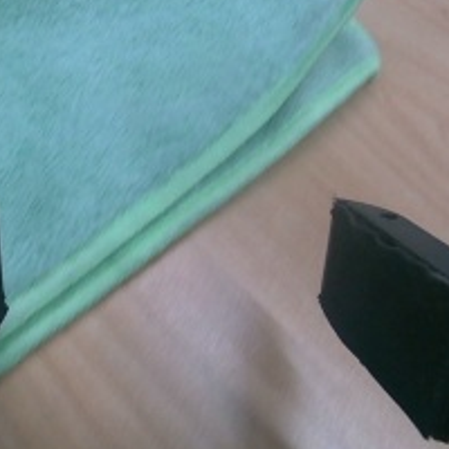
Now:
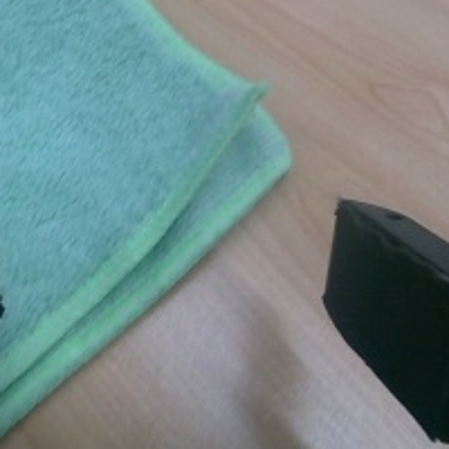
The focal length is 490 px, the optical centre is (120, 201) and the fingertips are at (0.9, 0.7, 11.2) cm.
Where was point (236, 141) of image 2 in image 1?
[336, 41]
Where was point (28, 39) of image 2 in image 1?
out of view
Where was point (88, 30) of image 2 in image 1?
out of view
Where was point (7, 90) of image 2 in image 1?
out of view
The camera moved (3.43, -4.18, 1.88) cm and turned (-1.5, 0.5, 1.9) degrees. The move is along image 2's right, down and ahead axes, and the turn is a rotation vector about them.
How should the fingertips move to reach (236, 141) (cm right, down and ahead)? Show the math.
Match in image 1: (336, 41)
Lens distortion: small
Corrected for the turn = (336, 41) rotated by (1.5, -0.5, -1.9) degrees = (327, 20)
Disparity in y = 20 - 141 = -121 px
Pixels from centre = 20 - 201 = -181 px
Depth = (focal length * move down - pixels from centre * move ahead) / disparity = (490 * (-4.18) - (-181) * 1.88) / (-121) = (-2048.2 - (-340.28)) / (-121) = -1707.92 / (-121) = 14.1 cm
Right of the camera = (x - centre x) * depth / focal length = (236 - 120) * 14.1 / 490 = 3.3 cm
Down from the camera = (y - centre y) * depth / focal length = (141 - 201) * 14.1 / 490 = -1.7 cm
From the fingertips = (right, down, depth) - fingertips = (3.3, -1.7, 14.1) - (0.9, 0.7, 11.2) = (2.4, -2.4, 2.9) cm
Between the fingers? no
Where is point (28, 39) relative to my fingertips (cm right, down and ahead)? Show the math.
Match in image 1: out of view, so can't triangulate
Depth by eye ~ 15.4 cm
Right of the camera = (x - centre x) * depth / focal length = (28 - 120) * 15.4 / 490 = -2.9 cm
Down from the camera = (y - centre y) * depth / focal length = (39 - 201) * 15.4 / 490 = -5.1 cm
From the fingertips = (right, down, depth) - fingertips = (-2.9, -5.1, 15.4) - (0.9, 0.7, 11.2) = (-3.8, -5.8, 4.2) cm
Between the fingers? no
